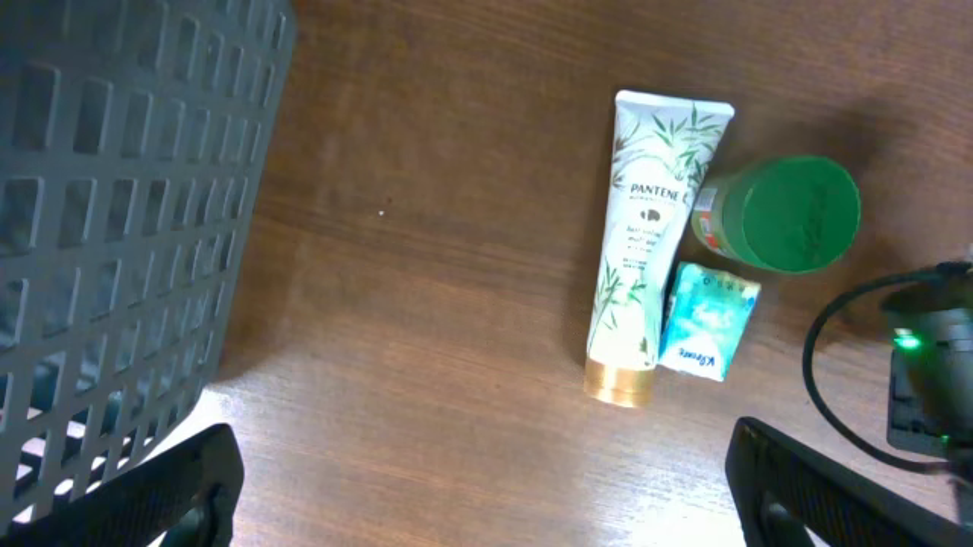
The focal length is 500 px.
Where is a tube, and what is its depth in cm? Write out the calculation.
Position in the image: (671, 128)
Opposite edges: (636, 406), (675, 100)
Size in pixels = √((675 − 636)² + (406 − 100)²) = 308 px
Actual size ≈ 20.9 cm
Distance = focal length × actual size / size in pixels = 500 × 20.9 / 308 = 33.9 cm
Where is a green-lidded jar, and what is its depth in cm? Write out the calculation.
Position in the image: (776, 219)
Opposite edges: (775, 160), (775, 269)
Size in pixels = 269 − 160 = 109 px
Actual size ≈ 6.1 cm
Distance = focal length × actual size / size in pixels = 500 × 6.1 / 109 = 28.0 cm
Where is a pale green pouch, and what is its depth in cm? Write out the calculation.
Position in the image: (715, 297)
Opposite edges: (691, 374), (721, 272)
Size in pixels = √((721 − 691)² + (374 − 272)²) = 106 px
Actual size ≈ 7.5 cm
Distance = focal length × actual size / size in pixels = 500 × 7.5 / 106 = 35.4 cm
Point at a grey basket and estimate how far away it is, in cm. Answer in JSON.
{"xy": [143, 78], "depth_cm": 19.5}
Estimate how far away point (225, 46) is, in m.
0.248
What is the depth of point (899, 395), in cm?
30.6
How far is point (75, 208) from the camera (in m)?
0.182
